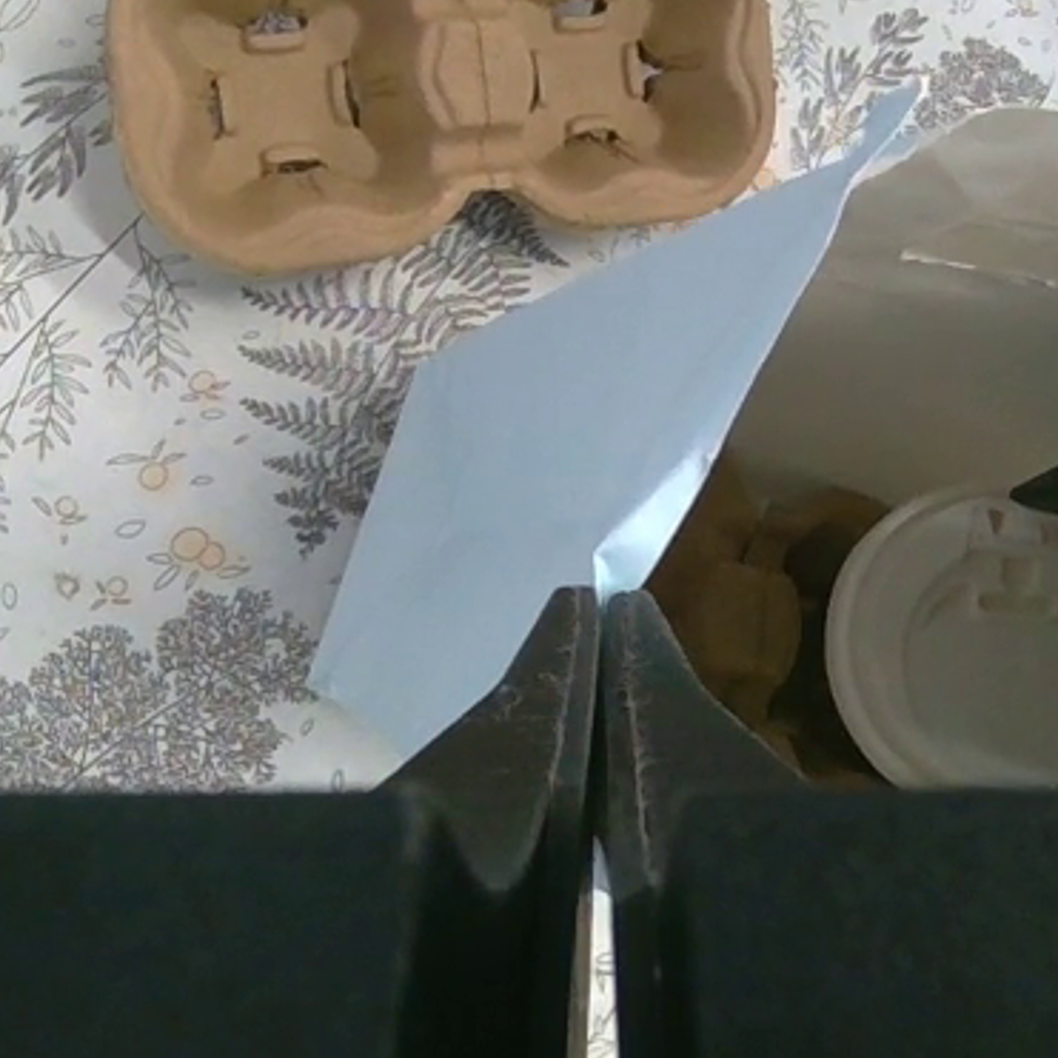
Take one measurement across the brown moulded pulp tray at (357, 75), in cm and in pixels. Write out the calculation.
Actual size: about 21.4 cm
Edges: (112, 89), (774, 78)
Apparent size = sqrt((774 - 112)^2 + (89 - 78)^2) = 662 px
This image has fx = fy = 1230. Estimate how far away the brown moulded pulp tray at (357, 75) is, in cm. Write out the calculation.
Depth = focal length * actual size / apparent size = 1230 * 21.4 / 662 = 39.8 cm
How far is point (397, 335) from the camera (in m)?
0.42
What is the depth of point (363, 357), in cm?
41.4
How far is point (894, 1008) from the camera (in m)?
0.03
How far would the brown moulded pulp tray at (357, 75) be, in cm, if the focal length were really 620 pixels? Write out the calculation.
Depth = focal length * actual size / apparent size = 620 * 21.4 / 662 = 20.0 cm
